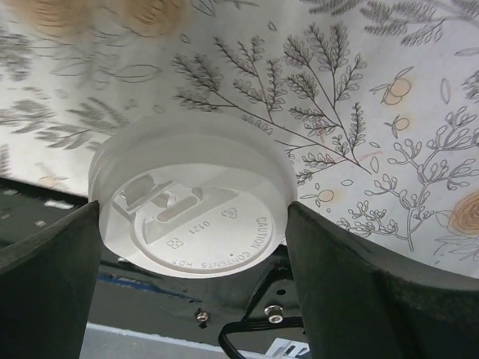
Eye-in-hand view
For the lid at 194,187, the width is 8.3 centimeters.
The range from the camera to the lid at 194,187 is 13.1 centimeters.
